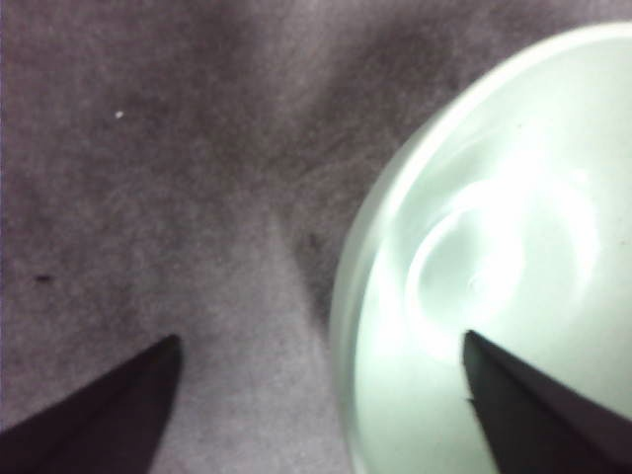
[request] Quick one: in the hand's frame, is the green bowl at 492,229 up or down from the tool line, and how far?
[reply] up by 0.9 inches
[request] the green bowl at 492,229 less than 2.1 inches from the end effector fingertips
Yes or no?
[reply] no
